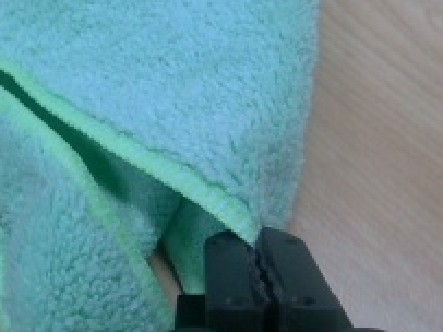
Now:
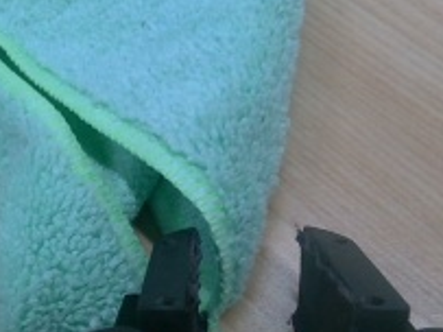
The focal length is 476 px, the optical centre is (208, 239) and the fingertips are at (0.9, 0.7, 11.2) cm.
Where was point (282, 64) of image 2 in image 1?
[305, 102]
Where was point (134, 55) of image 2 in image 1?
[155, 89]
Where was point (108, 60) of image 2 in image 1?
[127, 91]
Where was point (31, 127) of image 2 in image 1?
[49, 168]
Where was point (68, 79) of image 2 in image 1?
[85, 107]
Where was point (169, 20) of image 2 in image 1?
[188, 58]
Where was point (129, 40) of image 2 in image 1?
[148, 74]
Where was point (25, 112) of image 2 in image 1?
[41, 151]
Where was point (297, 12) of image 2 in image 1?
[314, 49]
